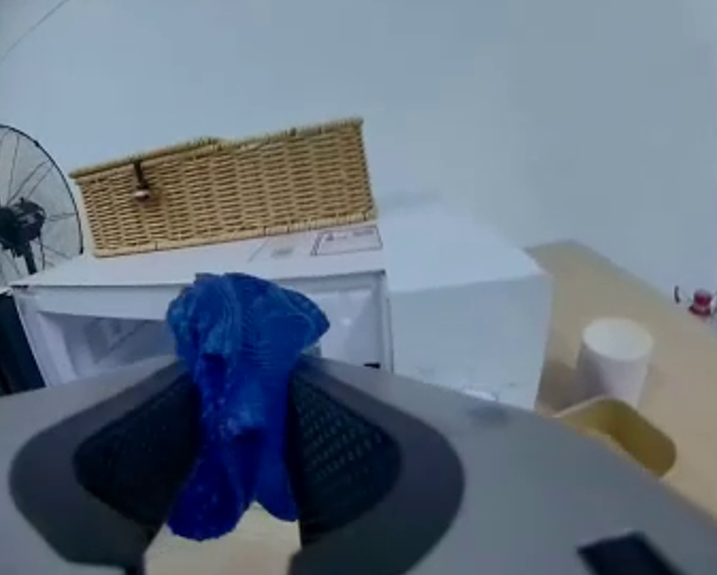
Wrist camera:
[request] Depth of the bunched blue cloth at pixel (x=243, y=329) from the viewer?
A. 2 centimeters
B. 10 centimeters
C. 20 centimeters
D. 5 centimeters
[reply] B. 10 centimeters
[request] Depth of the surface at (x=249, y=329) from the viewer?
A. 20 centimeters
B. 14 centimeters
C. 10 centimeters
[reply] C. 10 centimeters
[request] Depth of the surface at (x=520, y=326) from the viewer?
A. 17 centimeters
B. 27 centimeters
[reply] A. 17 centimeters
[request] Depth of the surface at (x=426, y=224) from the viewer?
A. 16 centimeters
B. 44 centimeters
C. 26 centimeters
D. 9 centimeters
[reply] C. 26 centimeters
